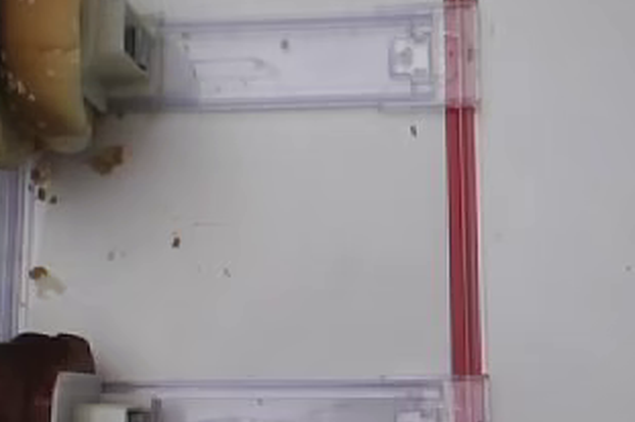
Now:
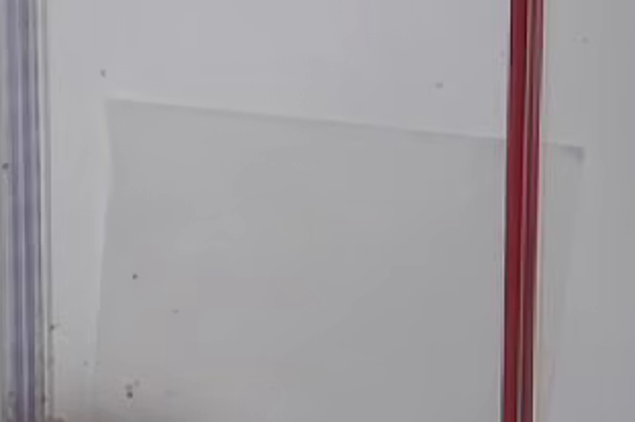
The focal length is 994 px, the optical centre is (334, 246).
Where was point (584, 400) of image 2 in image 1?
out of view
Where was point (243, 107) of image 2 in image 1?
out of view
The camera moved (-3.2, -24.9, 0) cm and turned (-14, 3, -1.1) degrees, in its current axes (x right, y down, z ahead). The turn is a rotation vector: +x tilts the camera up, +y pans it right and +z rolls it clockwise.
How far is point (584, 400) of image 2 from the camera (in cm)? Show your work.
Match in image 1: out of view, so can't triangulate
Depth ≈ 33.3 cm
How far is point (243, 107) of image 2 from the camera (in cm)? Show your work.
Match in image 1: out of view, so can't triangulate
Depth ≈ 32.8 cm
